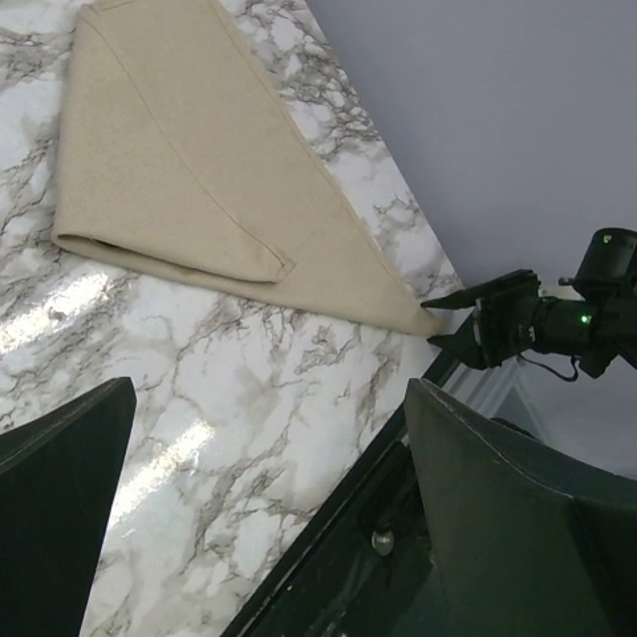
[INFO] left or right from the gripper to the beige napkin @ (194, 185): left
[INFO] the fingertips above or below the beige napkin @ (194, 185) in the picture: below
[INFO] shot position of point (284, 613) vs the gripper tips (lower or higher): lower
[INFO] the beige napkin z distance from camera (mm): 486
